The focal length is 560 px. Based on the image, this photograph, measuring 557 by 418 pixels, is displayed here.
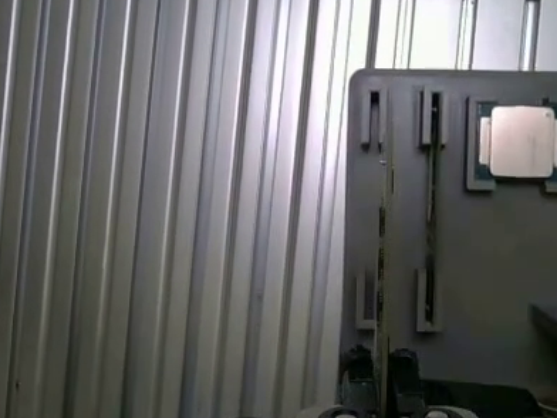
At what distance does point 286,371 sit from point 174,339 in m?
0.076

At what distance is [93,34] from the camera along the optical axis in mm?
383

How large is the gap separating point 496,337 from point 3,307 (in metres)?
0.320

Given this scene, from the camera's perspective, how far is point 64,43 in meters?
0.386

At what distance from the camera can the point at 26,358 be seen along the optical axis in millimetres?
386

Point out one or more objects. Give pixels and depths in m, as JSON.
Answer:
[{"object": "processor", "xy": [520, 138], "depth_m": 0.316}]

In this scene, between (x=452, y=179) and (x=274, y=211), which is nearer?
(x=452, y=179)

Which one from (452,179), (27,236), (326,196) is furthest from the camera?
(27,236)

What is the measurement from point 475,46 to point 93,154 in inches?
10.16

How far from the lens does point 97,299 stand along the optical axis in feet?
1.244

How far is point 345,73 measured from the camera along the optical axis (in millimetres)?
357

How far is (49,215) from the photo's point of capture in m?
0.386

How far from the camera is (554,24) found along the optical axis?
334 mm

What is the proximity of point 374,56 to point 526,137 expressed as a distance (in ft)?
0.354

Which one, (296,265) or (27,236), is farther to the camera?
(27,236)

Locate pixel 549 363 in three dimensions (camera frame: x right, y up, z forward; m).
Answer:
(0.164, -0.094, 0.324)

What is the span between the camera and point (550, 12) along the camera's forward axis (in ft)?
1.099

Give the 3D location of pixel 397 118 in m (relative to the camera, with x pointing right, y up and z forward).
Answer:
(0.074, 0.056, 0.341)
